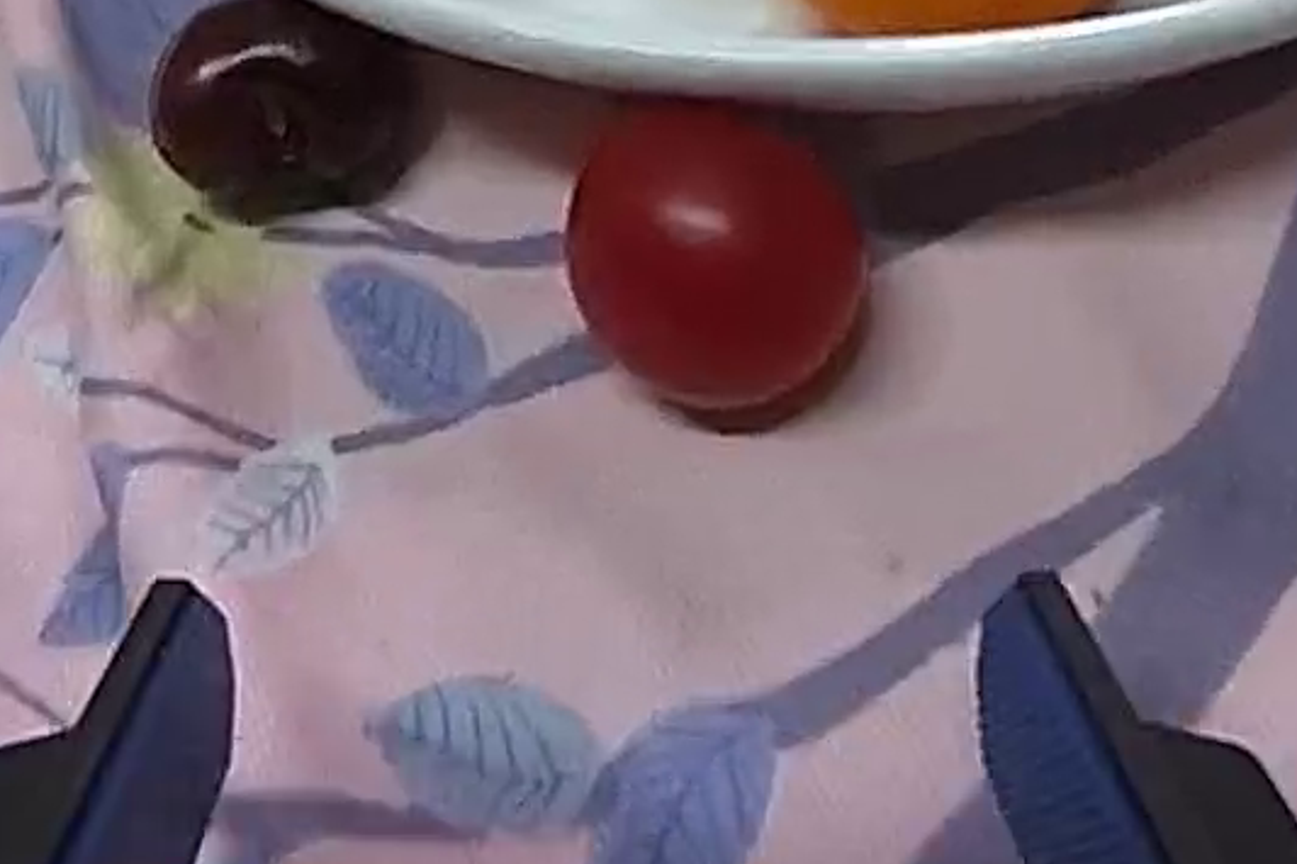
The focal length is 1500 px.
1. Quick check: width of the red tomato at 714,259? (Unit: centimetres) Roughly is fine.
3 cm
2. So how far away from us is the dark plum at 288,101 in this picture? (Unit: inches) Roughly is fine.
7 in
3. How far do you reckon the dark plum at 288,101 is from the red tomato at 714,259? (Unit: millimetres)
63 mm
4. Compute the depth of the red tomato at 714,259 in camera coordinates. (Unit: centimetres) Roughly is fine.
15 cm
